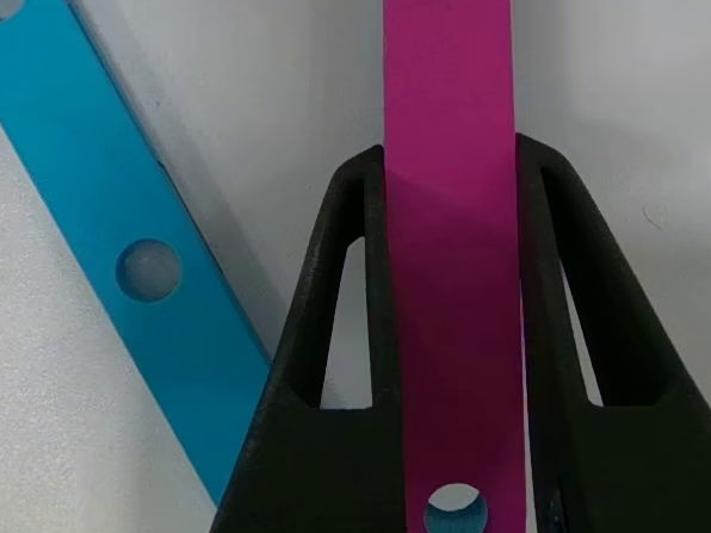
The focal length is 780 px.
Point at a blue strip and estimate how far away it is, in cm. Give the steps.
Position in the image: (29, 54)
Endpoints: (65, 238), (169, 179)
Size in pixels = sqrt((169 - 65)**2 + (238 - 179)**2) = 120 px
True size ~ 1.8 cm
Distance from the camera = focal length * true size / size in pixels = 780 * 1.8 / 120 = 11.7 cm
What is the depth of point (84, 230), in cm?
12.1
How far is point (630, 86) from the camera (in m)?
0.14
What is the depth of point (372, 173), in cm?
12.1
